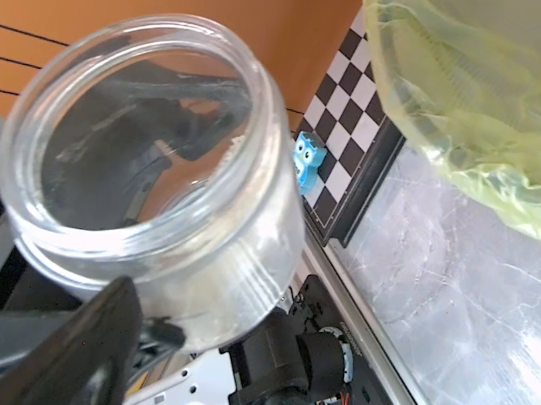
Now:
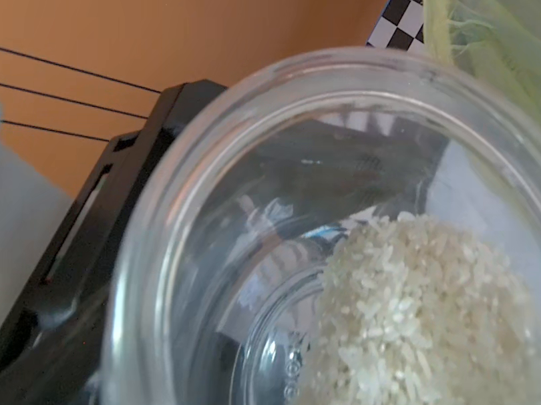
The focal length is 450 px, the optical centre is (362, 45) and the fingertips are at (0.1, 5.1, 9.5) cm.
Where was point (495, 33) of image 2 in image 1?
[412, 13]
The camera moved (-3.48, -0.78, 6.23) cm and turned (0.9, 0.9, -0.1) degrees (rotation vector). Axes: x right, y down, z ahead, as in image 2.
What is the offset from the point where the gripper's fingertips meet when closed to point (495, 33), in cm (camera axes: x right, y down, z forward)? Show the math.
Same point in image 1: (412, 13)
Lens distortion: small
Corrected for the turn = (412, 13) rotated by (-0.9, -0.9, 0.1) degrees = (405, 20)
Shift in x = 405 - 495 = -90 px
Pixels from centre = 405 - 362 = 43 px
Depth = (focal length · move right - pixels from centre · move ahead) / shift = (450 · (-3.48) - 43 · 6.23) / (-90) = (-1566 - 267.89) / (-90) = -1833.89 / (-90) = 20.4 cm
Right of the camera = (x - centre x) · depth / focal length = (495 - 362) · 20.4 / 450 = 6.0 cm
Down from the camera = (y - centre y) · depth / focal length = (33 - 45) · 20.4 / 450 = -0.5 cm
From the fingertips = (right, down, depth) - fingertips = (6.0, -0.5, 20.4) - (0.1, 5.1, 9.5) = (5.9, -5.6, 10.9) cm
If I closed now, would that point be between the fingertips? no
